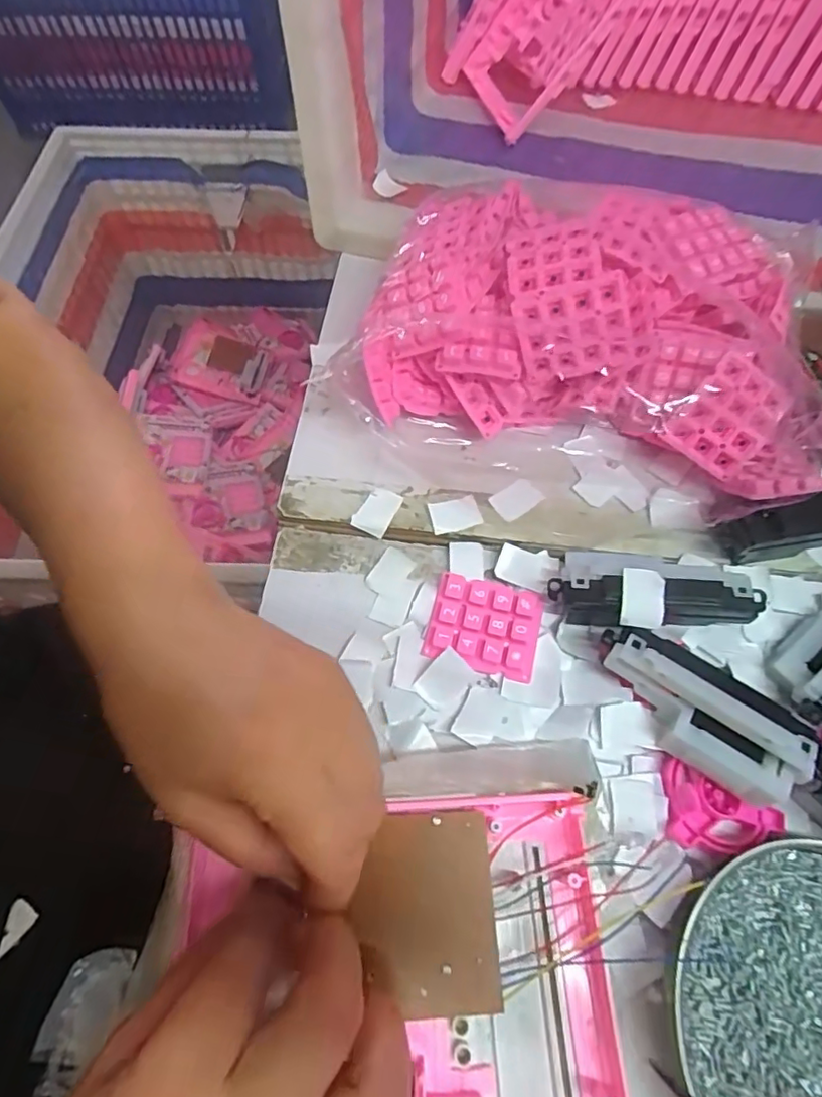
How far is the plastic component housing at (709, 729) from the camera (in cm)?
27.7
